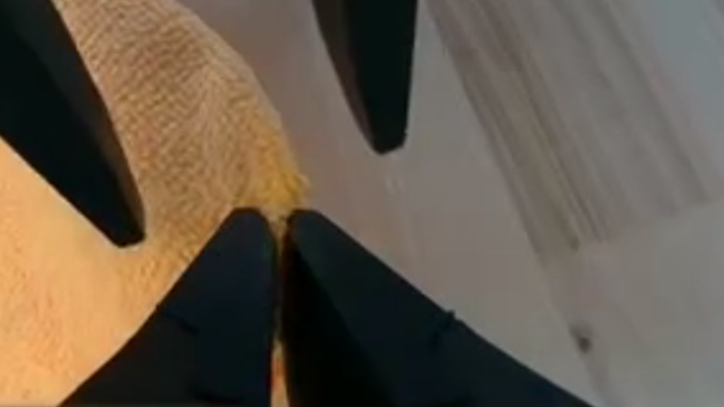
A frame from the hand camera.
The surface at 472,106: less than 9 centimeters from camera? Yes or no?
No
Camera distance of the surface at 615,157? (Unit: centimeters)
Estimated at 15.9 centimeters.
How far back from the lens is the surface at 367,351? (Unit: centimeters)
Approximately 7.3 centimeters.
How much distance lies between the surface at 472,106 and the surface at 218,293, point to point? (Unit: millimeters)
Roughly 93 millimeters.
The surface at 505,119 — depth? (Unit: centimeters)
Close to 16.1 centimeters.
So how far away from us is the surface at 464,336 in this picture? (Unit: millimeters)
The camera is 74 millimeters from the surface at 464,336.
